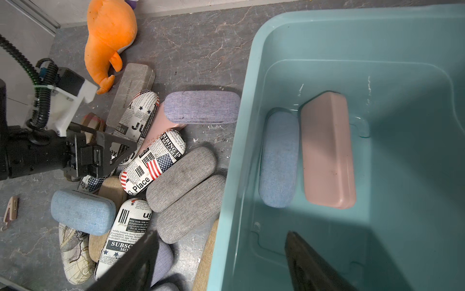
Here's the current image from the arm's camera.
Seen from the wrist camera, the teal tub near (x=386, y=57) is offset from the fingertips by 184 mm to the right.
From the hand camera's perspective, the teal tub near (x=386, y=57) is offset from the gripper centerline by 89 mm up.
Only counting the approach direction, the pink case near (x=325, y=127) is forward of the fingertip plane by 166 mm.
